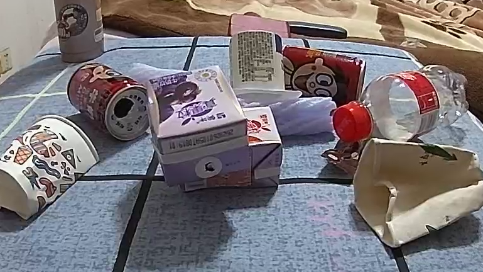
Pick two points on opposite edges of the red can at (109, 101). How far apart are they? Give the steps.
True span ≈ 4.8 cm
Opposite edges: (96, 128), (123, 75)
Span in pixels = √((123 - 96)² + (128 - 75)²) = 59 px
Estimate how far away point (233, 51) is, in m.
0.31
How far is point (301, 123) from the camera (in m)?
0.31
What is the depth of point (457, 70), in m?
0.65
